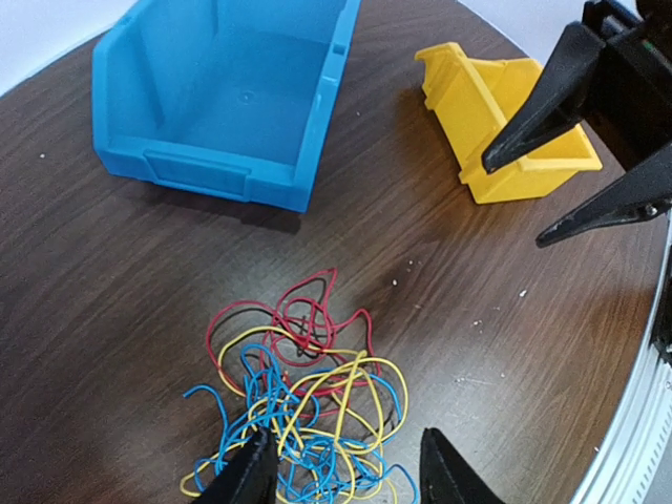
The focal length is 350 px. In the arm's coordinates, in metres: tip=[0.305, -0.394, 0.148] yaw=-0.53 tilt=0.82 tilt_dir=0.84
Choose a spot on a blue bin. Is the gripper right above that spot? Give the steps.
Blue bin: pixel (215, 91)
Spot straight below the gripper: (303, 417)
Gap right in the picture ≈ -0.098 m
Gap up in the picture ≈ 0.262 m
Picture right, in the arm's axes = (cos(yaw), sin(yaw)) = (cos(-0.53), sin(-0.53)) = (0.863, -0.506)
Picture up, in the arm's axes = (-sin(yaw), cos(yaw)) = (0.506, 0.863)
Move = gap right × picture right + gap up × picture up = -0.098 × (0.863, -0.506) + 0.262 × (0.506, 0.863) = (0.048, 0.276) m
Goal = tip + move = (0.305, -0.394) + (0.048, 0.276) = (0.353, -0.118) m
Distance to move = √(0.048² + 0.276²) = 0.280 m
Lined up (within 0.02 m)? 0.280 ≥ 0.02, so no
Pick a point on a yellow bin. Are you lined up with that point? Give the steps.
Yellow bin: pixel (475, 95)
Spot straight below the gripper: (303, 417)
Gap right in the picture ≈ 0.121 m
Gap up in the picture ≈ 0.242 m
Picture right, in the arm's axes = (cos(yaw), sin(yaw)) = (cos(-0.53), sin(-0.53)) = (0.863, -0.506)
Picture up, in the arm's axes = (-sin(yaw), cos(yaw)) = (0.506, 0.863)
Move = gap right × picture right + gap up × picture up = 0.121 × (0.863, -0.506) + 0.242 × (0.506, 0.863) = (0.227, 0.148) m
Goal = tip + move = (0.305, -0.394) + (0.227, 0.148) = (0.532, -0.246) m
Distance to move = √(0.227² + 0.148²) = 0.271 m
Lined up (within 0.02 m)? 0.271 ≥ 0.02, so no
